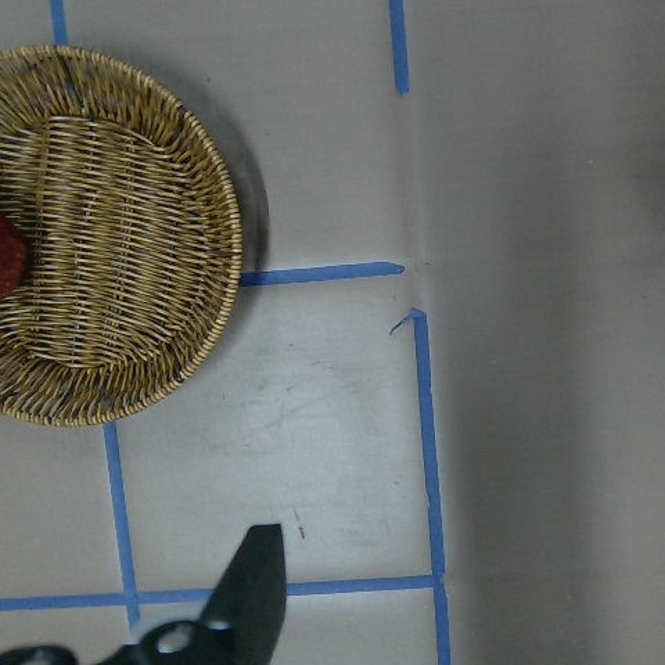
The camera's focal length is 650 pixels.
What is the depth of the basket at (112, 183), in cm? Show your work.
Physical span ~ 23.9 cm
Opposite edges: (104, 56), (104, 421)
Span in the image = 421 - 56 = 365 px
Depth = focal length * physical span / span in the image = 650 * 23.9 / 365 = 42.6 cm
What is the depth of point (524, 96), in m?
0.44
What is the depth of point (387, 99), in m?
0.45
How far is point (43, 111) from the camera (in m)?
0.44
